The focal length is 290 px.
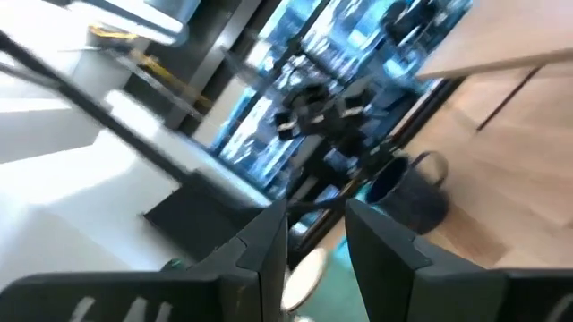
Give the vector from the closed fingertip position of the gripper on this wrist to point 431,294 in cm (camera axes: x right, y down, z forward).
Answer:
(1.5, 0.6, -5.7)

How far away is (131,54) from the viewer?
3159 millimetres

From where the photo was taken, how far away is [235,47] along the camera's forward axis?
3233 millimetres

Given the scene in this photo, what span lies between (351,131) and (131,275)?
2.326 feet

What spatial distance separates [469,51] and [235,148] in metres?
3.29

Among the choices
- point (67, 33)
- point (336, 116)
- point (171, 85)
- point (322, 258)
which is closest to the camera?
point (322, 258)

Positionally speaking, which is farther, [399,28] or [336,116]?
[399,28]

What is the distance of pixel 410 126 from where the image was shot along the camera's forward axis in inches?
29.66

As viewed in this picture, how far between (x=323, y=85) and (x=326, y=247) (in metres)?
0.41

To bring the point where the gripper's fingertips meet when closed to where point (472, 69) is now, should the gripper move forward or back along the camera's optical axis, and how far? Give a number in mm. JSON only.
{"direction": "forward", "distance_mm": 187}

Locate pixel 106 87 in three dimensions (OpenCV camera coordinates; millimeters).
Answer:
(-1931, -772, 2993)

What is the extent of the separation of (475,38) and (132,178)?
2693 millimetres

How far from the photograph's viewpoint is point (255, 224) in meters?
0.08

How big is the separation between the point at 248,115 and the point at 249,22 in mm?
1008

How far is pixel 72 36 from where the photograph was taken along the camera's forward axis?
239.0 centimetres

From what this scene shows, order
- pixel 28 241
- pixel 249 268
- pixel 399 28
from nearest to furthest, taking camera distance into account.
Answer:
pixel 249 268 → pixel 28 241 → pixel 399 28

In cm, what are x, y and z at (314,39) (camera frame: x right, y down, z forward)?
(24.5, -132.1, 314.0)

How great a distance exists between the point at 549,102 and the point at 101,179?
8.987 ft

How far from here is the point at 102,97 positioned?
9.958ft

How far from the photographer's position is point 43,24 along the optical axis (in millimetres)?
2140

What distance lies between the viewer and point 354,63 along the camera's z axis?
3.16 m

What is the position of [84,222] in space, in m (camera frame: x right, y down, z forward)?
(-1.476, 0.435, 2.039)

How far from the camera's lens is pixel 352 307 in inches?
14.28

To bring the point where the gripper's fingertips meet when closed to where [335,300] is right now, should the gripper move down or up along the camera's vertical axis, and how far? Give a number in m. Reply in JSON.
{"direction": "down", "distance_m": 0.155}

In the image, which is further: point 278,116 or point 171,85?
point 171,85

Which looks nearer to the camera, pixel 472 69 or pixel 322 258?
pixel 472 69

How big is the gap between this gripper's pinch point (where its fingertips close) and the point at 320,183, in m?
1.08
